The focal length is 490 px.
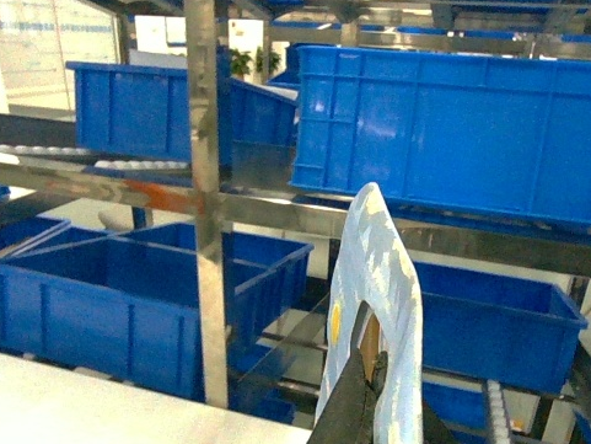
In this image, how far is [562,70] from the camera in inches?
19.24

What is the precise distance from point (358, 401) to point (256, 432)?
693 mm

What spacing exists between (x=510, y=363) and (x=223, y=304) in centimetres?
67.8

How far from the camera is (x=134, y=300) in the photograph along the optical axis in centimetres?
85.5

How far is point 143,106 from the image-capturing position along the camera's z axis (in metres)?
0.990

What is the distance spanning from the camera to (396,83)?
1.756ft

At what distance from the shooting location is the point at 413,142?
538 mm

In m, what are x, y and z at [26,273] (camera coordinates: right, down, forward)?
(-0.505, 0.098, 0.939)

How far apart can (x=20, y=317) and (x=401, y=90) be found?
0.841 m

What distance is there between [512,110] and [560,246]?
0.510ft

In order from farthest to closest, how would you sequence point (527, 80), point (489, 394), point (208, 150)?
point (489, 394), point (208, 150), point (527, 80)

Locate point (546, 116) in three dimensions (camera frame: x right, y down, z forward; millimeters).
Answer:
(259, -110, 496)

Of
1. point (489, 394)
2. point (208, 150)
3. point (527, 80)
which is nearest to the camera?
point (527, 80)

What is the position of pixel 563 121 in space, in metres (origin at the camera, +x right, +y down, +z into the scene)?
(0.276, -0.104, 0.494)

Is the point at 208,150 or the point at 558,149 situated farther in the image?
the point at 208,150

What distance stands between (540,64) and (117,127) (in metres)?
0.805

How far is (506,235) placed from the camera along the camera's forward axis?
0.526 meters

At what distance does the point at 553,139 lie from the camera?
499mm

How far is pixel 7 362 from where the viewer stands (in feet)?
2.830

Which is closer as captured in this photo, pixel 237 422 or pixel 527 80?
pixel 527 80

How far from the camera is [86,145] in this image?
3.413 feet

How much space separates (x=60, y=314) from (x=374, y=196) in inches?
37.18

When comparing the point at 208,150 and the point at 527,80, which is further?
the point at 208,150
